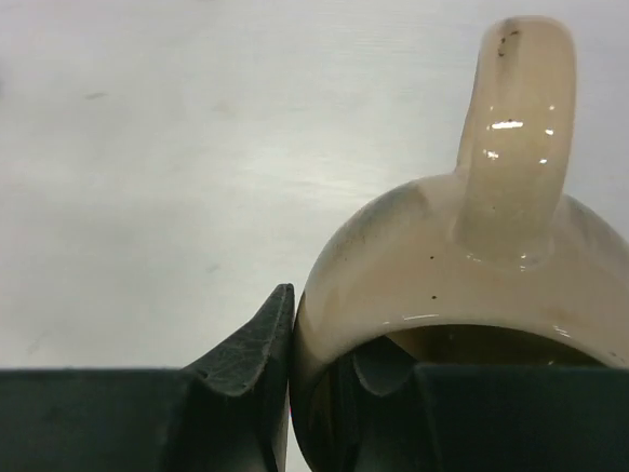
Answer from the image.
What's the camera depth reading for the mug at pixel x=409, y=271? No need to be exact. 83 millimeters
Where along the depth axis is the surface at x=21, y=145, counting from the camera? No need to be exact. 402 millimeters
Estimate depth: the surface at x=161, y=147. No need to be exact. 364 millimeters
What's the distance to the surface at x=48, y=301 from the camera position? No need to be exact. 394 millimeters
